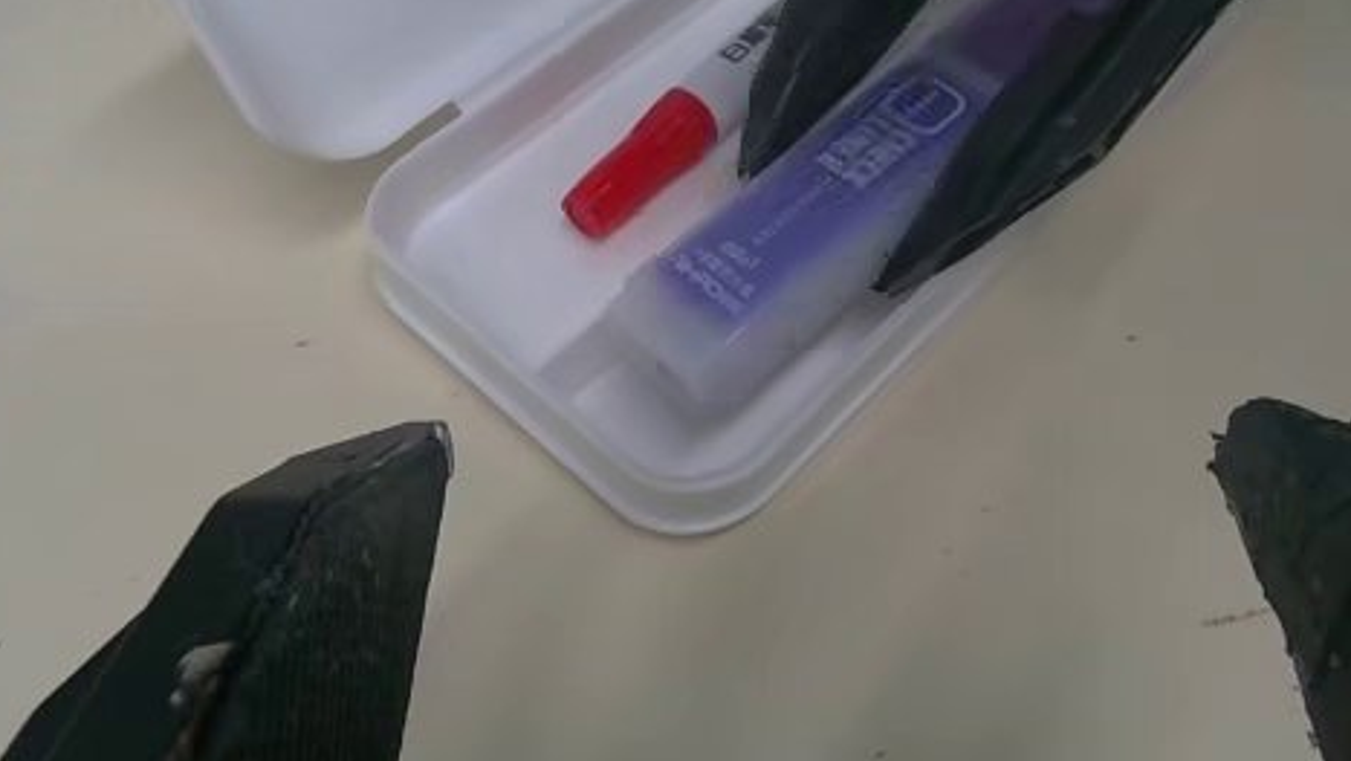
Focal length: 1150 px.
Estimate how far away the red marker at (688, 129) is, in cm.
21.7
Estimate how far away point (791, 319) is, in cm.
18.7
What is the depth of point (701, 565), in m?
0.188
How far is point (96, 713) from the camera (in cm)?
6.0
